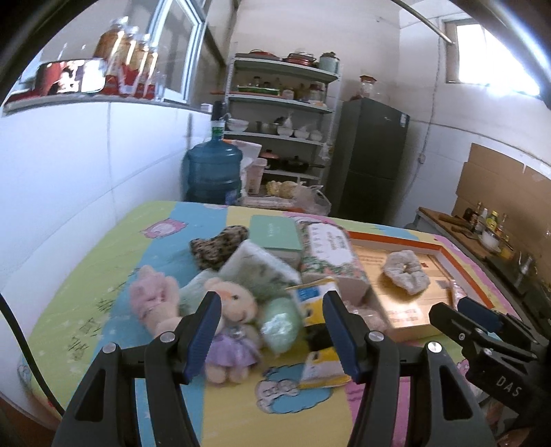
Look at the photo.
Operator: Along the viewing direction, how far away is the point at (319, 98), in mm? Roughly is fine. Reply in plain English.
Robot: It's 1800 millimetres away.
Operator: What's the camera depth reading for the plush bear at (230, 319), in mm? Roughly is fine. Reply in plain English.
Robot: I'd estimate 177 millimetres.
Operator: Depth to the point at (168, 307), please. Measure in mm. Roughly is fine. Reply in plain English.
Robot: About 173 millimetres from the camera.
